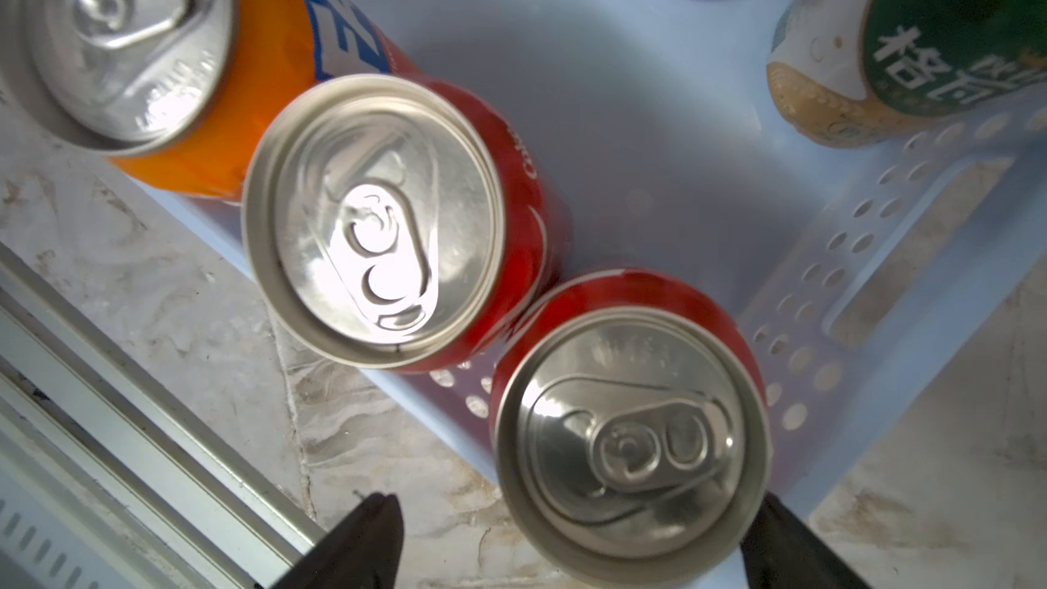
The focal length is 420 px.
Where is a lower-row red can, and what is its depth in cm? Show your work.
Pixel: (627, 410)
Edge pixels: (494, 450), (763, 411)
Span in pixels = sqrt((763 - 494)^2 + (450 - 411)^2) = 272 px
Real span: about 5.3 cm
Distance = focal length * real span / span in pixels = 420 * 5.3 / 272 = 8.2 cm
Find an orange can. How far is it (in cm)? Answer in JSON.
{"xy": [177, 28], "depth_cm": 8.4}
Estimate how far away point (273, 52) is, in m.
0.090
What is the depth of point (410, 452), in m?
0.213
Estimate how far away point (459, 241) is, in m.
0.083
